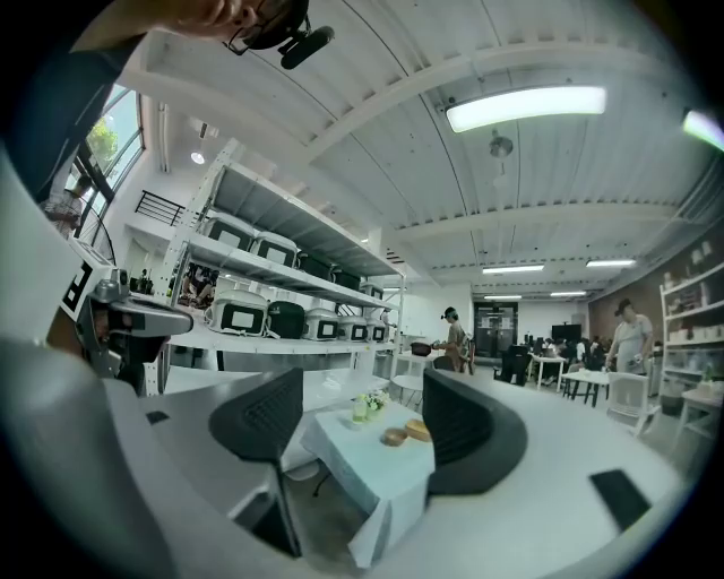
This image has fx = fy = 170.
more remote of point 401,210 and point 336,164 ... point 401,210
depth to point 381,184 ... 1.93 m
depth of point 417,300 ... 5.49 m
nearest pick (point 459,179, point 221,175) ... point 221,175
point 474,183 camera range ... 1.58 m
